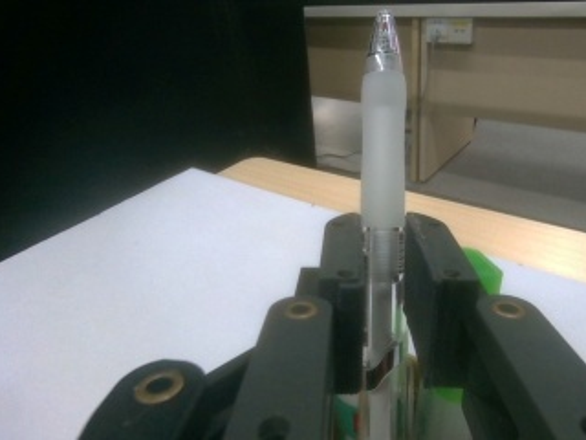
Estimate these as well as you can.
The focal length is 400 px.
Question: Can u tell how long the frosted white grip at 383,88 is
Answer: 3.6 cm.

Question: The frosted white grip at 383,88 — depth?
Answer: 9.1 cm.

